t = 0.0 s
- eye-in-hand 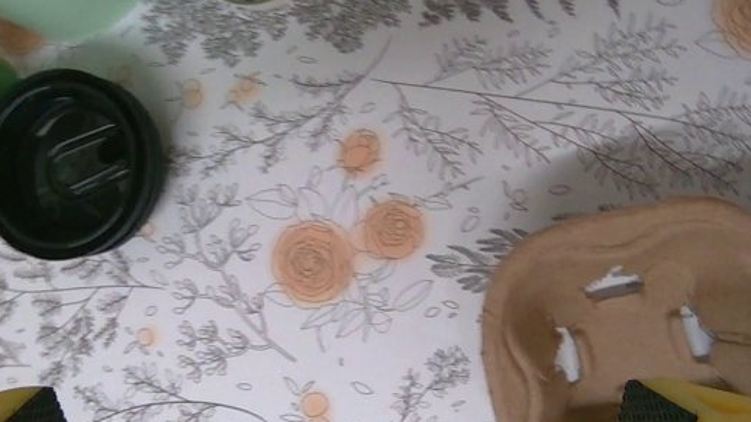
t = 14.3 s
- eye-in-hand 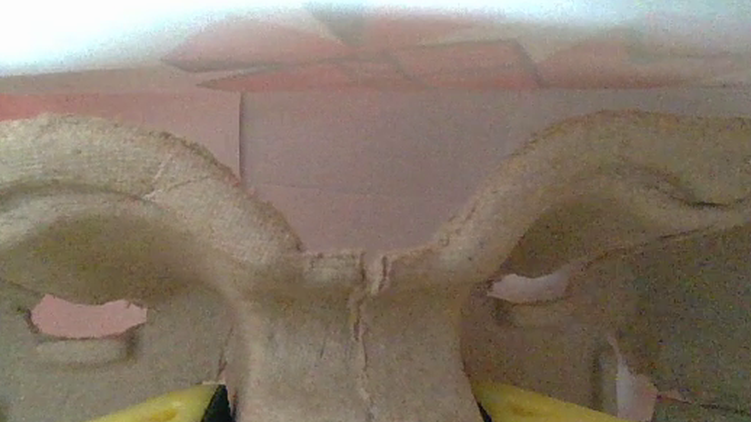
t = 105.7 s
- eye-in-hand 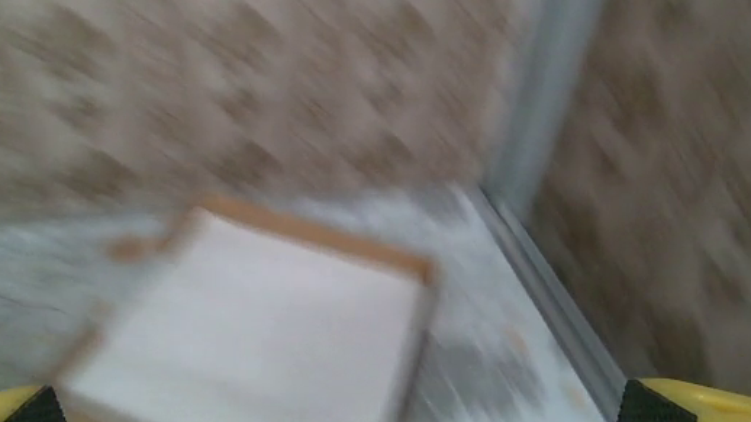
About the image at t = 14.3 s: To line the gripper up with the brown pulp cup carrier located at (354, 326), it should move 0 inches to the right and 1 inch up.
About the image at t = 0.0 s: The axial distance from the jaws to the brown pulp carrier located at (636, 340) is 4 inches.
